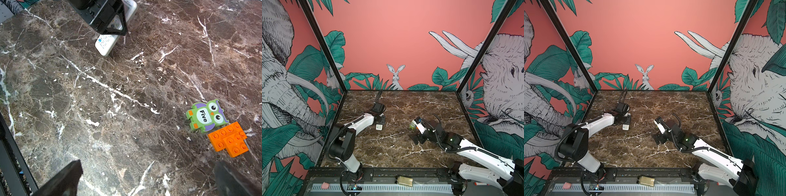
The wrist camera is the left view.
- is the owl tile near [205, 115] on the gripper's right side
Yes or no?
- Yes
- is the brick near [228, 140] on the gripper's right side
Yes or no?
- Yes
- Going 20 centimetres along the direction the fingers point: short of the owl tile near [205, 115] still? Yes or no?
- No
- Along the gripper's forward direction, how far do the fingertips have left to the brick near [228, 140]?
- About 0.114 metres
